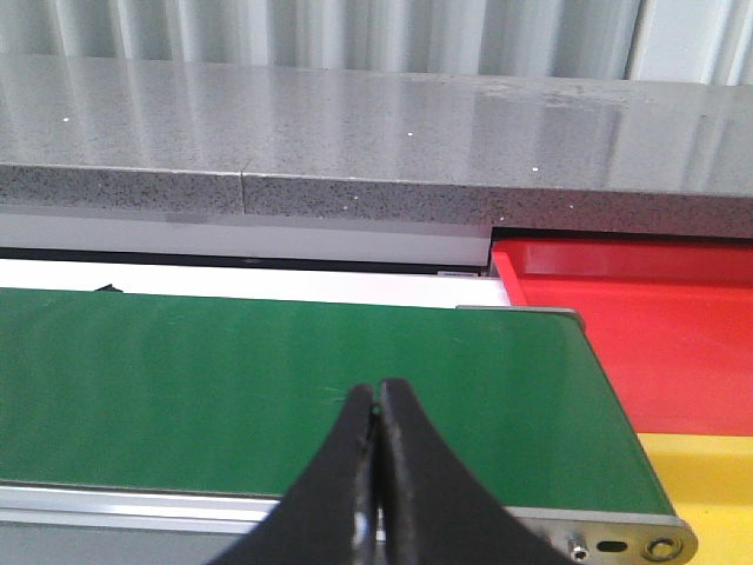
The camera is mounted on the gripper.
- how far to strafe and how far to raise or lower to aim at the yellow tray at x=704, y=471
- 17.4 centimeters to the right and 14.1 centimeters down.
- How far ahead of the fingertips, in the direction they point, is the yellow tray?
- Roughly 15.9 centimeters.
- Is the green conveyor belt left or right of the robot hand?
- Left.
